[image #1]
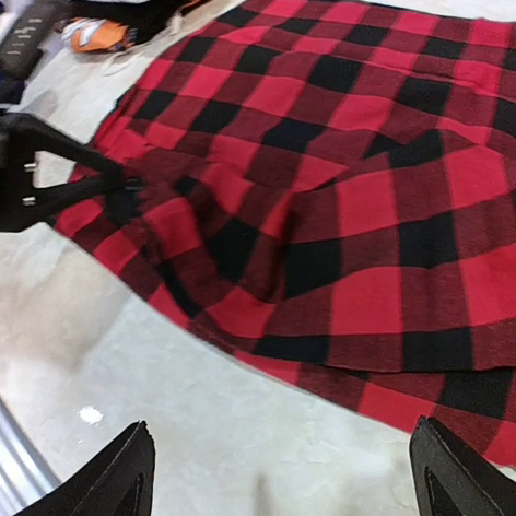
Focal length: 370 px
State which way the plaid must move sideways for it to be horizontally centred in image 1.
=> left
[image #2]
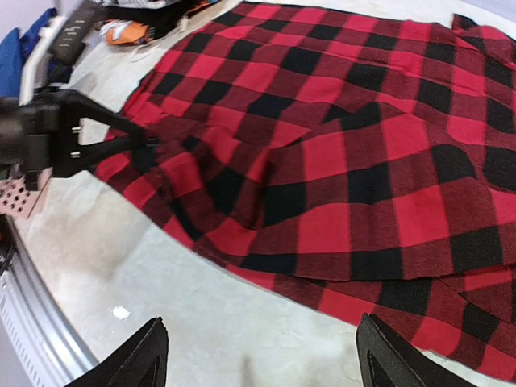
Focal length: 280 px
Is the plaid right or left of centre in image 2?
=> right
